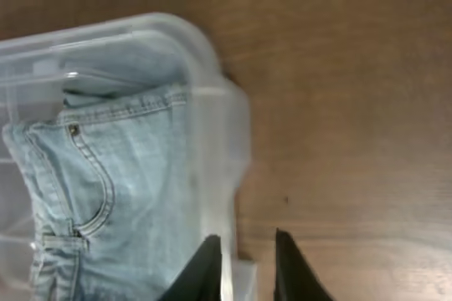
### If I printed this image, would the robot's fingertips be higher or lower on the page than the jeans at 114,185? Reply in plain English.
The robot's fingertips are lower in the image.

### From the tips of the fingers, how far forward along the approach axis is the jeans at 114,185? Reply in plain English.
Still 0.143 m.

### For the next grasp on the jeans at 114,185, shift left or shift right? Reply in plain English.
I'd say left.

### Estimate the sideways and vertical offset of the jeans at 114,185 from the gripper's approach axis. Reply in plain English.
It's 0.115 m left and 0.064 m down.

